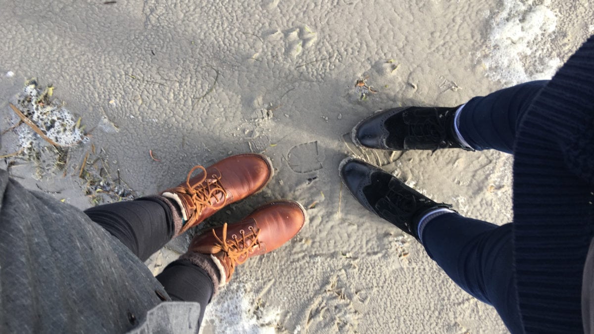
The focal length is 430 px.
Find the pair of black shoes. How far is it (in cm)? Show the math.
Location: (397, 139)
Endpoints: (376, 214), (420, 107)
Span in the image = sqrt((420 - 376)^2 + (214 - 107)^2) = 116 px
Actual span: about 24.1 cm
Depth = focal length * actual span / span in the image = 430 * 24.1 / 116 = 89.3 cm
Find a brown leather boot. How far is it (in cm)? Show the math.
Location: (250, 236)
Endpoints: (187, 251), (304, 211)
Span in the image = sqrt((304 - 187)^2 + (251 - 211)^2) = 124 px
Actual span: about 26.6 cm
Depth = focal length * actual span / span in the image = 430 * 26.6 / 124 = 92.2 cm
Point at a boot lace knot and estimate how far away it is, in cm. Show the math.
Location: (204, 192)
Endpoints: (196, 166), (210, 207)
Span in the image = sqrt((210 - 196)^2 + (207 - 166)^2) = 43 px
Actual span: about 9.4 cm
Depth = focal length * actual span / span in the image = 430 * 9.4 / 43 = 94.0 cm
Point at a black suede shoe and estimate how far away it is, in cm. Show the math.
Location: (408, 129)
Endpoints: (352, 130), (453, 127)
Span in the image = sqrt((453 - 352)^2 + (130 - 127)^2) = 101 px
Actual span: about 21.0 cm
Depth = focal length * actual span / span in the image = 430 * 21.0 / 101 = 89.4 cm
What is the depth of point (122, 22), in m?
0.942
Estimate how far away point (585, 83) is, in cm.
52.3
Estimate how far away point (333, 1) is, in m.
0.936
